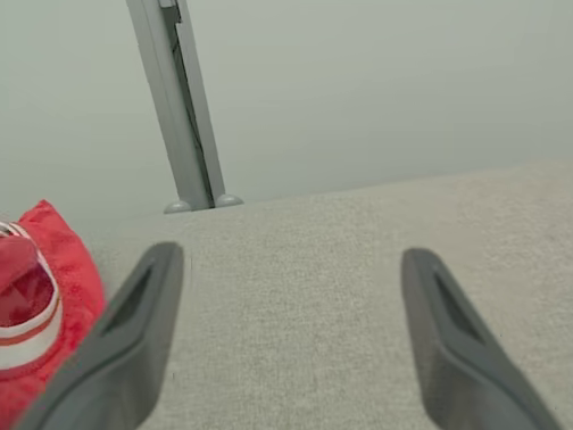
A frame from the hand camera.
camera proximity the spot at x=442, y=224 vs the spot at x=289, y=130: spot at x=442, y=224
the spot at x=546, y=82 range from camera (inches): 27
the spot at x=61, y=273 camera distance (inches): 12
